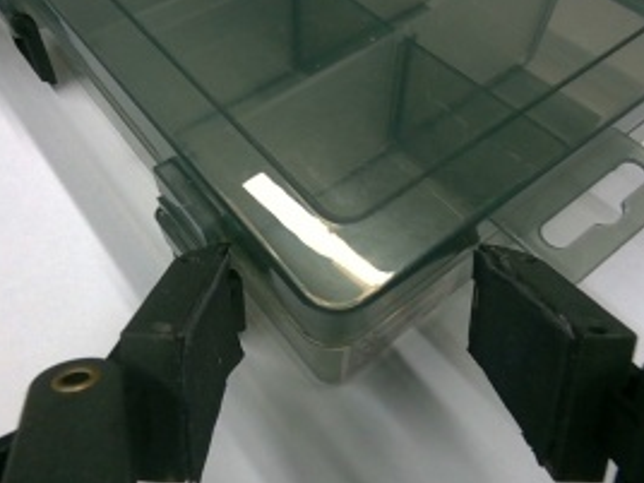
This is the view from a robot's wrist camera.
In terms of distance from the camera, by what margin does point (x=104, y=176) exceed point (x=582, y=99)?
4.6 cm.
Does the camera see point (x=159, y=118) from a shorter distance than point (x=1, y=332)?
Yes.
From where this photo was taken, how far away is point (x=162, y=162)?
11.7 cm.
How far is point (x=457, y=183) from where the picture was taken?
10.0 cm.
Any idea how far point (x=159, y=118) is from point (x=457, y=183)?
6.2 cm.
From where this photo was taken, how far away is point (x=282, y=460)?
11.5 cm.
